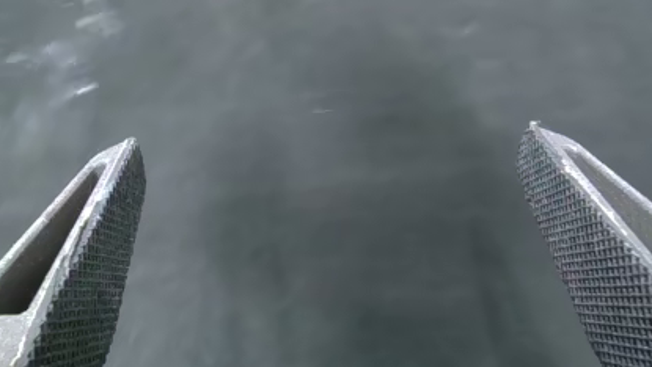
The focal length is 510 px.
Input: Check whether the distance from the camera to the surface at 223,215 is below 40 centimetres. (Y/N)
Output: Y
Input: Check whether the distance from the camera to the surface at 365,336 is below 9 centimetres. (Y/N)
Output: N
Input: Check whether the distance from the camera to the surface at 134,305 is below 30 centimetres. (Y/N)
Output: Y
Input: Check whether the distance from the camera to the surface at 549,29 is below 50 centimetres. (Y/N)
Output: Y
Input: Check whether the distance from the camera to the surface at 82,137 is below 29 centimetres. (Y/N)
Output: Y
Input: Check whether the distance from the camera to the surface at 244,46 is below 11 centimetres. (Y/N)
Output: N
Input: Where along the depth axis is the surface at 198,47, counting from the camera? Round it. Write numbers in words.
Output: twenty-three centimetres
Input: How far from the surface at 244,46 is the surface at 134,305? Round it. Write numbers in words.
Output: twelve centimetres
